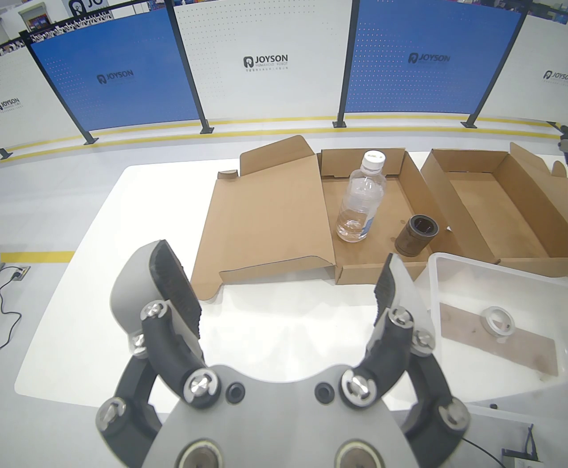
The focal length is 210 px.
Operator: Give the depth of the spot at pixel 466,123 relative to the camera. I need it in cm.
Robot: 220 centimeters
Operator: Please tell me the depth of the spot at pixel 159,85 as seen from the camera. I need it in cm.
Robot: 201 centimeters
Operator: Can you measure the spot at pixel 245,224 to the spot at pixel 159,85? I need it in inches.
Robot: 97 inches
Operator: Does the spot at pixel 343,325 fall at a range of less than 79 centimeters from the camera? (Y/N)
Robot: Y
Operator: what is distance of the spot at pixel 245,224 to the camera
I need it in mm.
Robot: 455 millimeters
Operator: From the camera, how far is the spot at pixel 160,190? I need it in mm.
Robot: 565 millimeters
